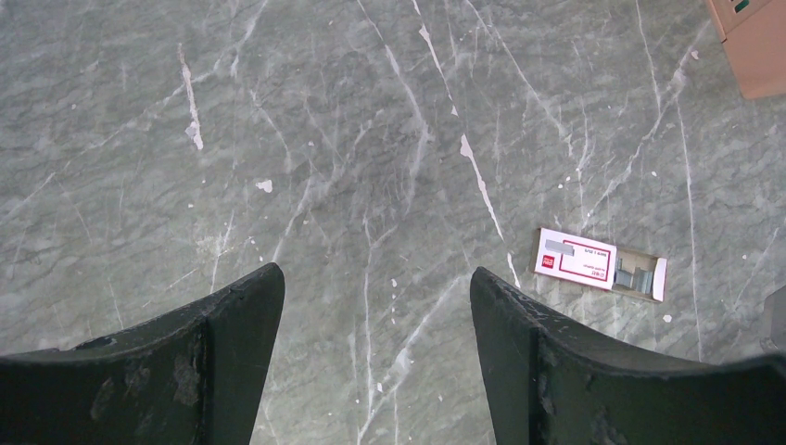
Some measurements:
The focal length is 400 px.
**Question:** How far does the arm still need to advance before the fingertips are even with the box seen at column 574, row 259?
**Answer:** It's 10.9 centimetres.

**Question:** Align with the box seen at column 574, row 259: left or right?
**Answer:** Right!

